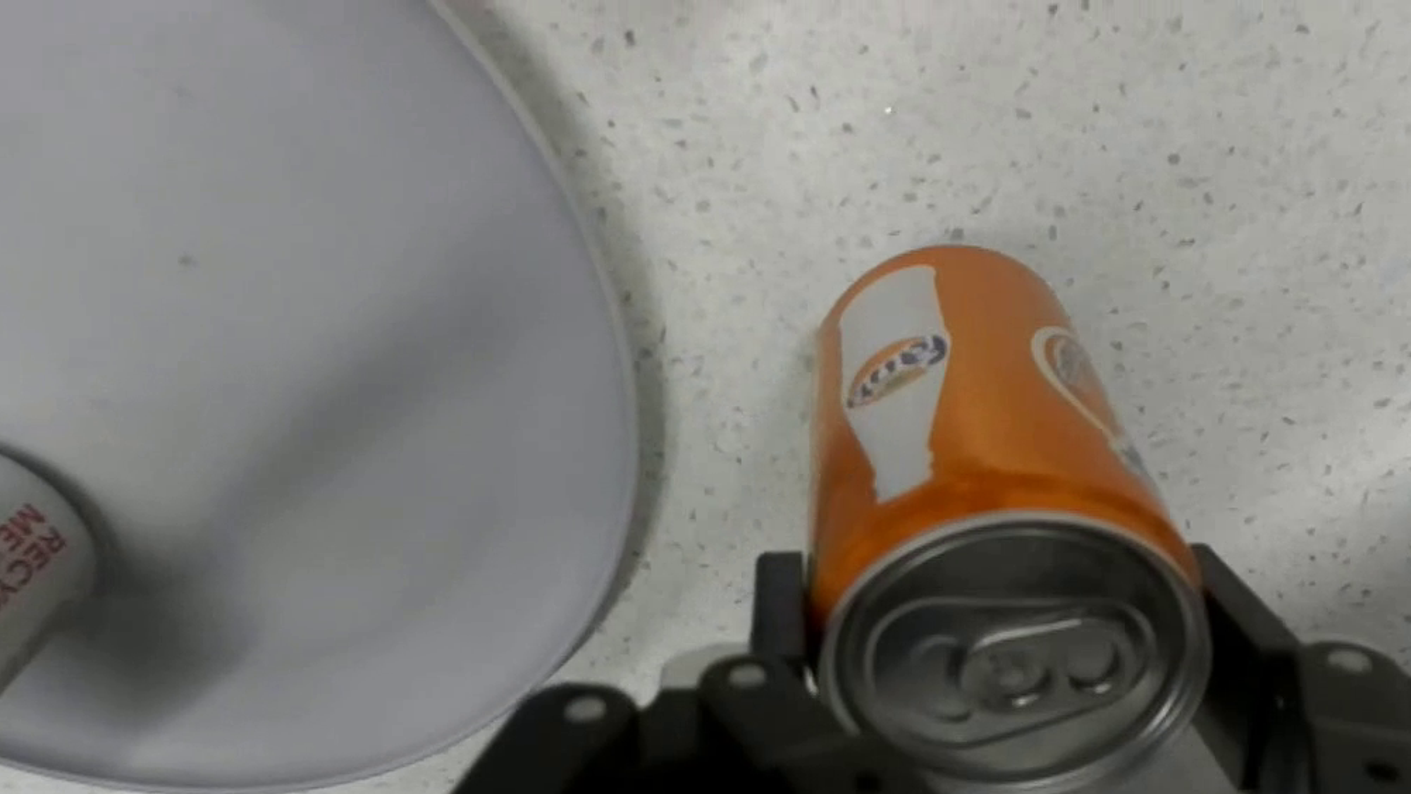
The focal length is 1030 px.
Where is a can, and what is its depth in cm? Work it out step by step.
Position in the image: (1008, 611)
Endpoints: (812, 619), (1135, 451)
Size in pixels = sqrt((1135 - 812)^2 + (619 - 451)^2) = 364 px
True size ≈ 5.5 cm
Distance from the camera = focal length * true size / size in pixels = 1030 * 5.5 / 364 = 15.6 cm
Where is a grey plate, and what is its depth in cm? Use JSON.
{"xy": [244, 284], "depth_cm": 23.1}
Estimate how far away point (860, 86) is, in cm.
21.3
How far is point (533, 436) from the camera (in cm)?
24.9
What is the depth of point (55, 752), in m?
0.298
